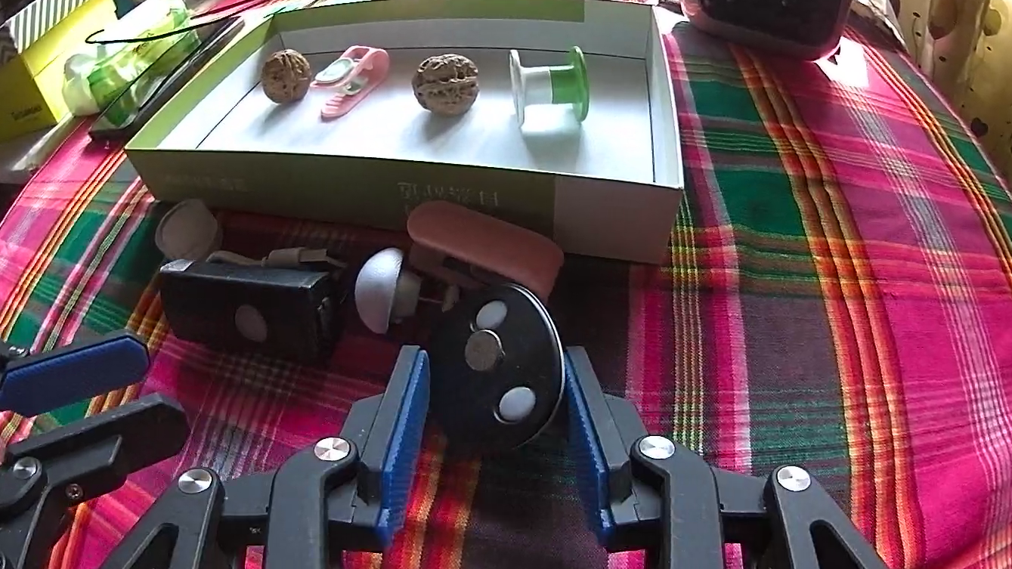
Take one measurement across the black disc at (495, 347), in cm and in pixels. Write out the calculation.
Physical size ≈ 4.2 cm
Opposite edges: (494, 284), (499, 451)
Size in the image = √((499 - 494)² + (451 - 284)²) = 167 px
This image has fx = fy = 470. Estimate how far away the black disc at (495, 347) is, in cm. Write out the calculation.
Depth = focal length · physical size / size in the image = 470 · 4.2 / 167 = 11.8 cm
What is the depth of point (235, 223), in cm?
18.2
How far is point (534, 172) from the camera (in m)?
0.131
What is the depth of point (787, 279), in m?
0.141
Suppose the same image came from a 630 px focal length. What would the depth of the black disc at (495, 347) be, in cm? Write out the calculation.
Depth = focal length · physical size / size in the image = 630 · 4.2 / 167 = 15.8 cm
